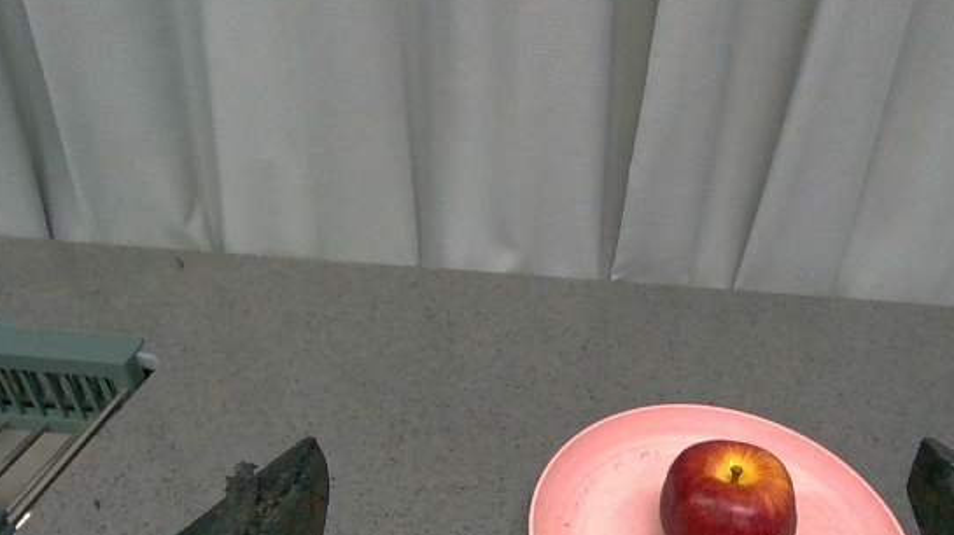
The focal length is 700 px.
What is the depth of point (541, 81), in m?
0.622
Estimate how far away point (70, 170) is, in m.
0.694
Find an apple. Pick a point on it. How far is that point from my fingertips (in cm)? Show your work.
Where the fingertips would meet: pixel (617, 461), depth ≈ 10.2 cm
Apple: pixel (729, 502), depth ≈ 37.4 cm
Forward = object depth - fingertip depth = 37.4 - 10.2 = 27.2 cm
Right of the fingertips ≈ 8.7 cm
Down from the fingertips ≈ 7.2 cm
Distance = sqrt(forward^2 + right^2 + down^2) = sqrt(27.2^2 + 8.7^2 + 7.2^2) = 29.5 cm
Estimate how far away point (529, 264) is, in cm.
73.0
